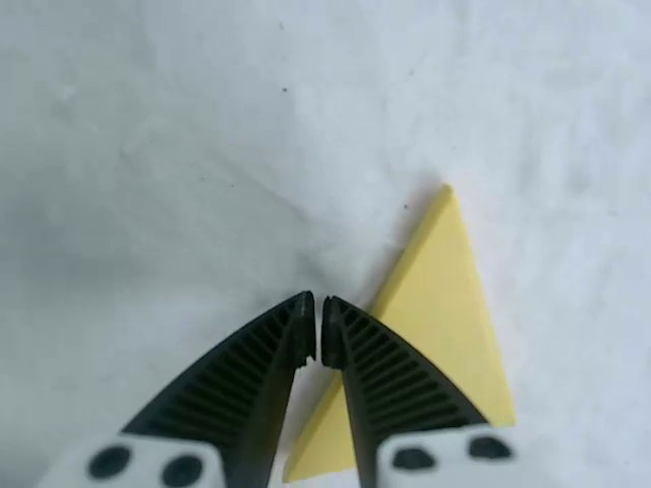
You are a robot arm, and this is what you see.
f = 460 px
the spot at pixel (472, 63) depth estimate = 10.8 cm.
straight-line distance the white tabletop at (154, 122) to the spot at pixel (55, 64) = 2.5 cm.
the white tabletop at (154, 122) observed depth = 11.3 cm.
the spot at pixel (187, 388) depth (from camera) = 9.3 cm.
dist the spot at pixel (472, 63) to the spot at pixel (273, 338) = 7.9 cm.
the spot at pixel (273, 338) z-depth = 10.9 cm.
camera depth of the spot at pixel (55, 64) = 10.9 cm.
